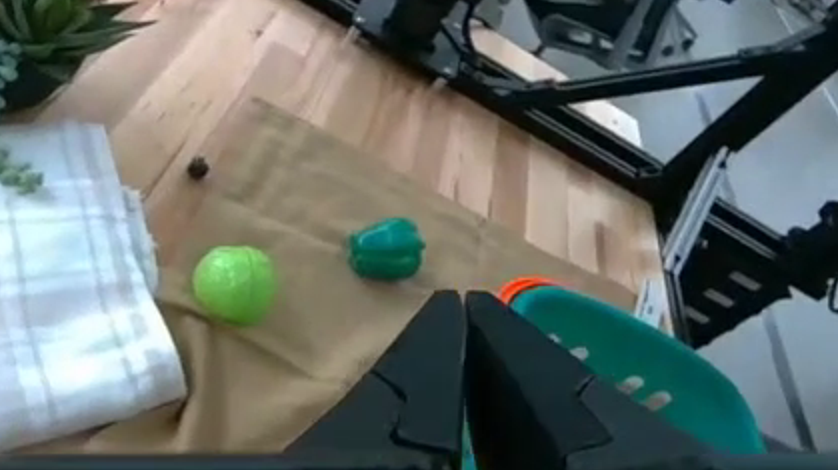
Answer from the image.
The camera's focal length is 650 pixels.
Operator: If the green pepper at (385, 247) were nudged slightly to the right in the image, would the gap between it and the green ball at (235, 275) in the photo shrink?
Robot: no
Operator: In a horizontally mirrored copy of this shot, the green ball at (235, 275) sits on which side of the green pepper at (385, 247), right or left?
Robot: right
